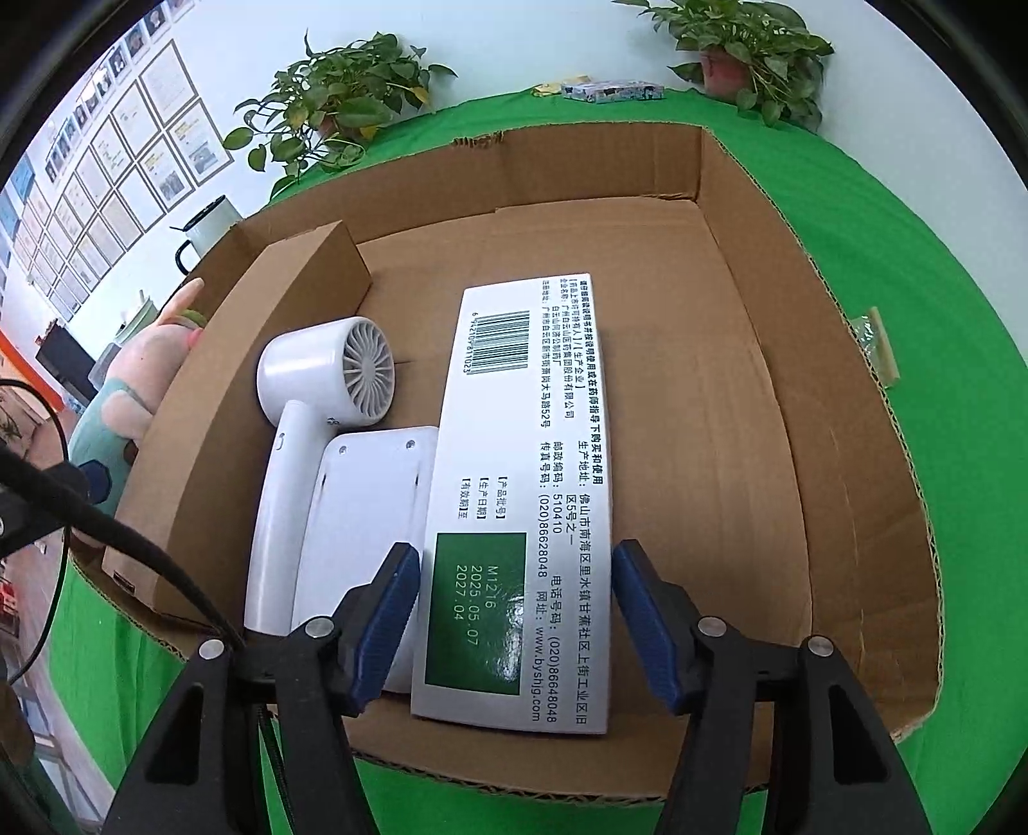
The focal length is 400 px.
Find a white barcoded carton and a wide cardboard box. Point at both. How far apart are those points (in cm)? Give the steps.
White barcoded carton: at (512, 650), depth ≈ 10.7 cm
Wide cardboard box: at (765, 485), depth ≈ 14.4 cm
Offset in the image plane ≈ 11.6 cm
Depth offset = 14.4 − 10.7 = 3.7 cm
Distance = √(offset in the image plane² + depth offset²) = √(11.6² + 3.7²) = 12.2 cm
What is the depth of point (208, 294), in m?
0.284
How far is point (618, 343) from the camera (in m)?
0.196
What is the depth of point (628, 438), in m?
0.168
